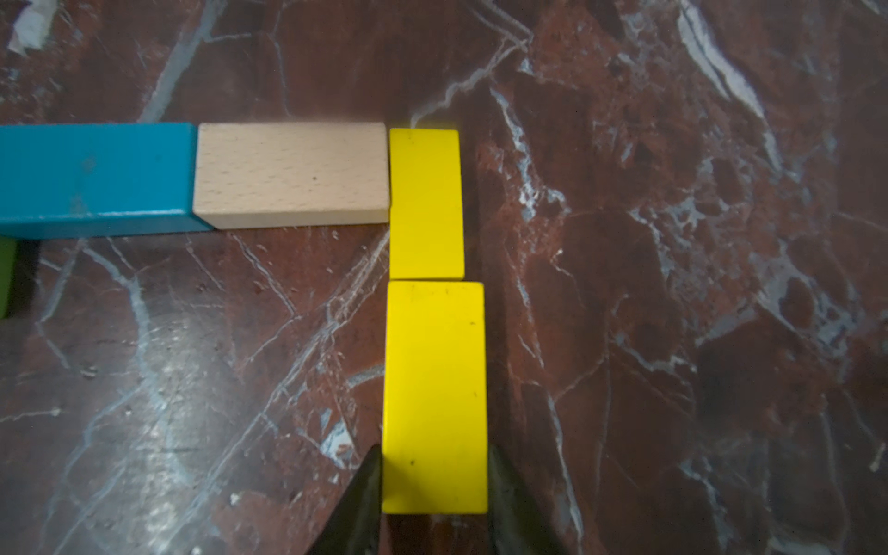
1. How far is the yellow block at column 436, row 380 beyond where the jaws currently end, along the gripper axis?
0.3 in
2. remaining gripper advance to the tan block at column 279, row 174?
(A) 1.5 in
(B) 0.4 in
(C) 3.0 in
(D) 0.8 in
(A) 1.5 in
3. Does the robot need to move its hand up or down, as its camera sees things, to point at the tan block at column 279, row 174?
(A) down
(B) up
(B) up
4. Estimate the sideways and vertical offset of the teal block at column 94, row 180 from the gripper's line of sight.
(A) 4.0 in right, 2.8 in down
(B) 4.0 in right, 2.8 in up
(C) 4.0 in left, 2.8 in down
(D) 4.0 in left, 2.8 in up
(D) 4.0 in left, 2.8 in up
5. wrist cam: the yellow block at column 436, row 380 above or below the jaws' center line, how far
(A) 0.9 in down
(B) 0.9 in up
(B) 0.9 in up
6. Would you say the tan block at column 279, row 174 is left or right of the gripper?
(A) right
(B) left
(B) left
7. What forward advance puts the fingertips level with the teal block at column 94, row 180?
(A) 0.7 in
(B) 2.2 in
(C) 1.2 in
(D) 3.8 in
(C) 1.2 in
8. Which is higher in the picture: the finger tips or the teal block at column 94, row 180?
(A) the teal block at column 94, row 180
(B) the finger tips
(A) the teal block at column 94, row 180
